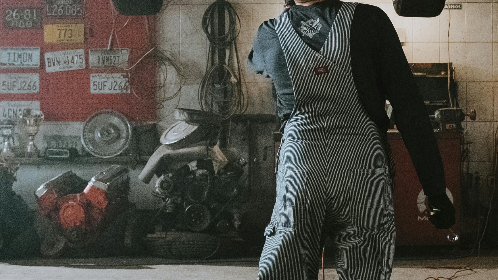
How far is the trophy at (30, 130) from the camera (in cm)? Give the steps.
Opposite edges: (32, 109), (25, 156)
Actual span ≈ 37.1 cm
Span in pixels = √((32 − 25)² + (156 − 109)²) = 48 px
Focal length ≈ 830 px
Depth = focal length × actual span / span in pixels = 830 × 37.1 / 48 = 641.5 cm
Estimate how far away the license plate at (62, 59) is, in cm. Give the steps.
Opposite edges: (44, 62), (85, 58)
Actual span ≈ 33.1 cm
Span in pixels = √((85 − 44)² + (62 − 58)²) = 41 px
Depth = focal length × actual span / span in pixels = 830 × 33.1 / 41 = 670.1 cm
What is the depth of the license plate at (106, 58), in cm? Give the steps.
Opposite edges: (87, 59), (129, 58)
Actual span ≈ 33.7 cm
Span in pixels = √((129 − 87)² + (59 − 58)²) = 42 px
Depth = focal length × actual span / span in pixels = 830 × 33.7 / 42 = 666.0 cm
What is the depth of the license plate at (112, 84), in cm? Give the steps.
Opposite edges: (89, 83), (130, 83)
Actual span ≈ 32.8 cm
Span in pixels = 130 − 89 = 41 px
Depth = focal length × actual span / span in pixels = 830 × 32.8 / 41 = 664.0 cm
